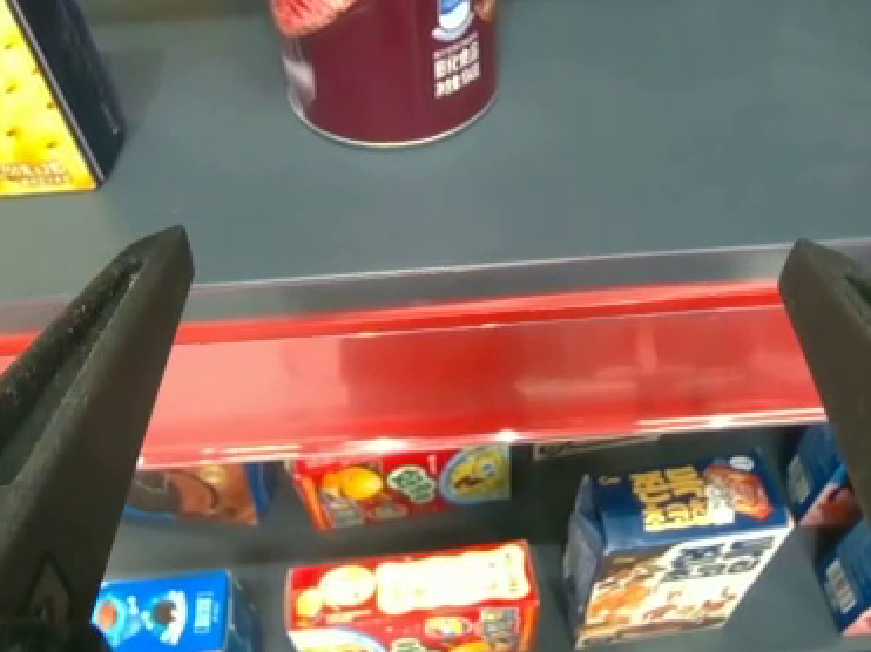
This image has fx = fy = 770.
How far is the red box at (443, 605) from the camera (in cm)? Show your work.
True span ≈ 15.0 cm
Edges: (287, 624), (536, 595)
Span in pixels = √((536 − 287)² + (624 − 595)²) = 251 px
Distance from the camera = focal length × true span ÷ span in pixels = 770 × 15.0 ÷ 251 = 46.0 cm
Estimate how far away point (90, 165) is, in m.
0.224
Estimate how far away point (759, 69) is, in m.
0.246
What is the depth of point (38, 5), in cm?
19.7
